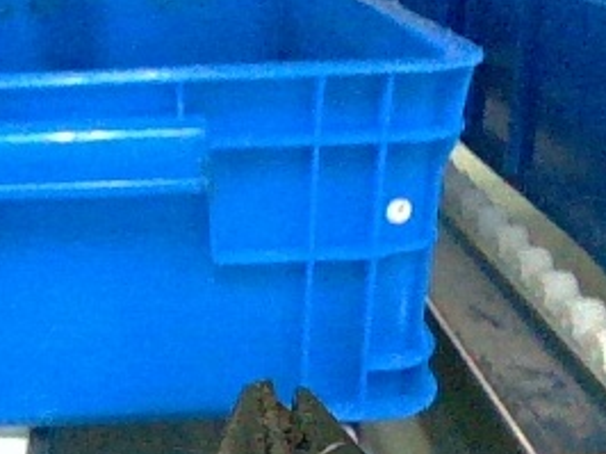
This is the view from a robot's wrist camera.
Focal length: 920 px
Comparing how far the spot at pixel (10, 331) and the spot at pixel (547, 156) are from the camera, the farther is the spot at pixel (547, 156).
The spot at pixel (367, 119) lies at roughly 35.1 centimeters from the camera.
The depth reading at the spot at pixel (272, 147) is 34.5 centimeters.
